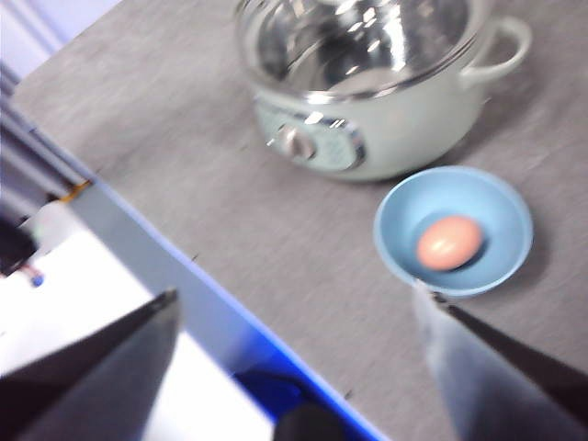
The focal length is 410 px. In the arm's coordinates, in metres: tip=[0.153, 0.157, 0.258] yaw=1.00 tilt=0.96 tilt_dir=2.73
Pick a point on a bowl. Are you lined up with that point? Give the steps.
Bowl: at (454, 229)
Going straight down, the gripper lands at: (363, 415)
Error right in the image ≈ 0.092 m
Error up in the image ≈ 0.140 m
Image right, in the arm's axes = (cos(yaw), sin(yaw)) = (cos(1.00), sin(1.00)) = (0.540, 0.841)
Image up, in the arm's axes = (-sin(yaw), cos(yaw)) = (-0.841, 0.540)
Move = error right · image right + error up · image up = 0.092 · (0.540, 0.841) + 0.140 · (-0.841, 0.540) = (-0.068, 0.153) m
Goal = tip + move = (0.153, 0.157) + (-0.068, 0.153) = (0.085, 0.310) m
Length of the move = √((-0.068)² + 0.153²) = 0.167 m
Lined up (within 0.02 m)? 0.167 ≥ 0.02, so no
